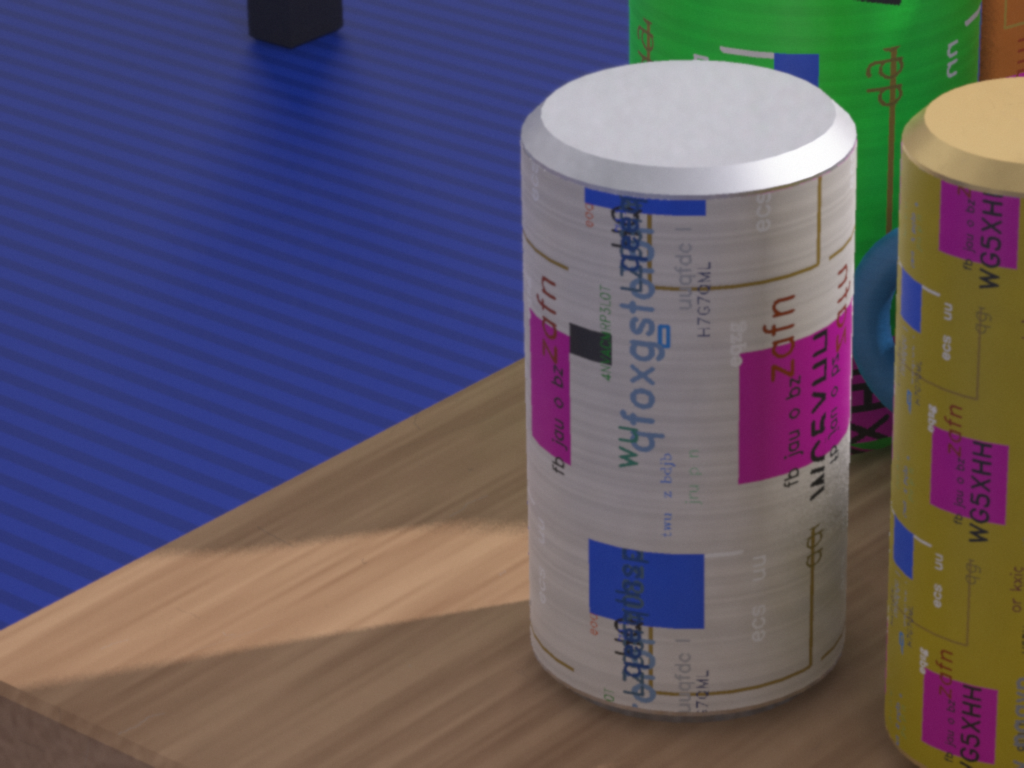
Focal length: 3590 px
Query: Which is closer to where the photo was taken from, pixel 833,186 or pixel 284,15?
Result: pixel 833,186
Query: quick q: pixel 91,398 under 5.4 meters from the cam? Answer yes or no.
Result: yes
Query: Compute the depth of the can at 688,385 in camera coordinates.
Result: 0.69 meters
Query: I'd like to know how much farther pixel 329,45 is than pixel 609,727 from where the camera is.
Result: 2.29 meters
